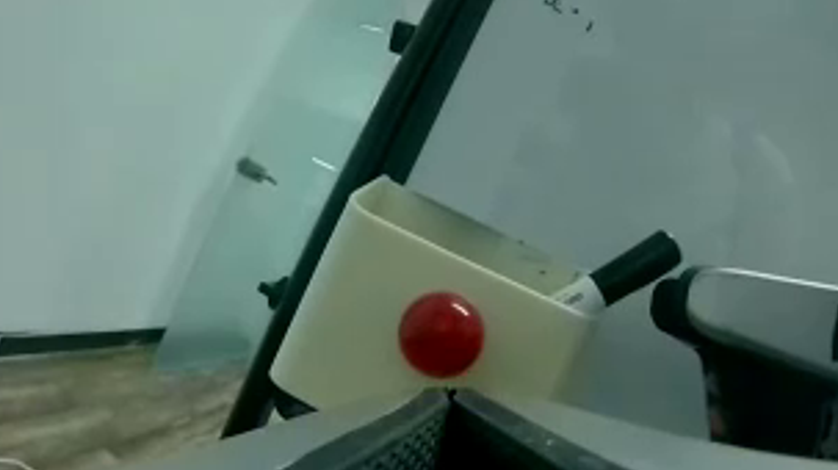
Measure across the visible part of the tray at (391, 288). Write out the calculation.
Real size ~ 10.7 cm
Opposite edges: (314, 276), (557, 390)
Size in the image = sqrt((557 - 314)**2 + (390 - 276)**2) = 268 px
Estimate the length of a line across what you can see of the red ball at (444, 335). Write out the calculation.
Real size ~ 3.0 cm
Opposite edges: (399, 335), (485, 335)
Size in the image = 485 - 399 = 86 px
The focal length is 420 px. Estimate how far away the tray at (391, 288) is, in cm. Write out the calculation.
Depth = focal length * real size / size in the image = 420 * 10.7 / 268 = 16.8 cm
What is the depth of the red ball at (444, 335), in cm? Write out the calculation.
Depth = focal length * real size / size in the image = 420 * 3.0 / 86 = 14.7 cm
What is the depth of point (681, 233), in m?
0.272
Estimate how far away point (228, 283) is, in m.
2.020
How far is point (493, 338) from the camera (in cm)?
15.5
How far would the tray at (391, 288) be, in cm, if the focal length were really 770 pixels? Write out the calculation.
Depth = focal length * real size / size in the image = 770 * 10.7 / 268 = 30.7 cm
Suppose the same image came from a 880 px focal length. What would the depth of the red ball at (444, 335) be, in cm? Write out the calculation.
Depth = focal length * real size / size in the image = 880 * 3.0 / 86 = 30.7 cm
